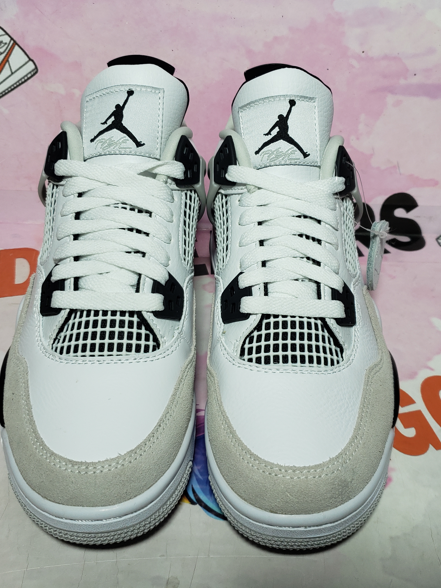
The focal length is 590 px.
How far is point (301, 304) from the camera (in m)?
0.284
